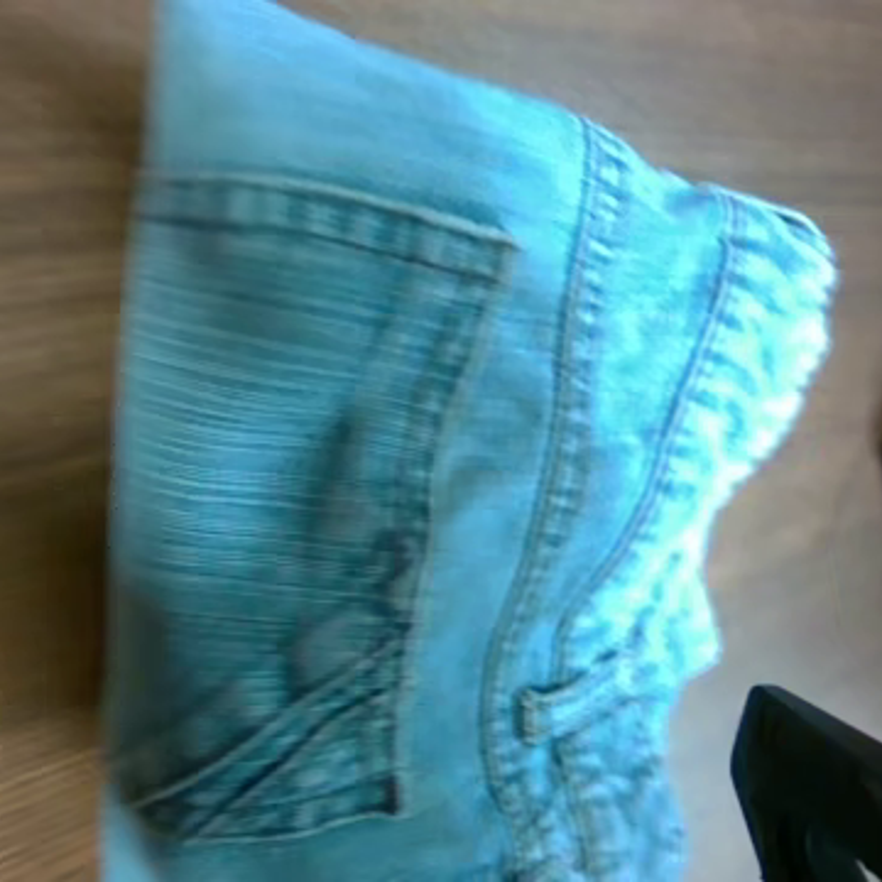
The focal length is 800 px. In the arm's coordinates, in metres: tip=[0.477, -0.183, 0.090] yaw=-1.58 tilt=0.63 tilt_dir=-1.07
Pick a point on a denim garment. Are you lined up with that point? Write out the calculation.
Denim garment: pixel (478, 339)
Where the gripper would land if lowered straight down: (177, 580)
Gap right in the picture ≈ 0.057 m
Gap up in the picture ≈ 0.045 m
Picture right, in the arm's axes = (cos(yaw), sin(yaw)) = (cos(-1.58), sin(-1.58)) = (-0.009, -1.000)
Picture up, in the arm's axes = (-sin(yaw), cos(yaw)) = (1.000, -0.009)
Move = gap right · picture right + gap up · picture up = 0.057 · (-0.009, -1.000) + 0.045 · (1.000, -0.009) = (0.044, -0.057) m
Target = tip + move = (0.477, -0.183) + (0.044, -0.057) = (0.521, -0.240) m
Length of the move = √(0.044² + (-0.057)²) = 0.072 m
Lined up (within 0.02 m)? 0.072 ≥ 0.02, so no
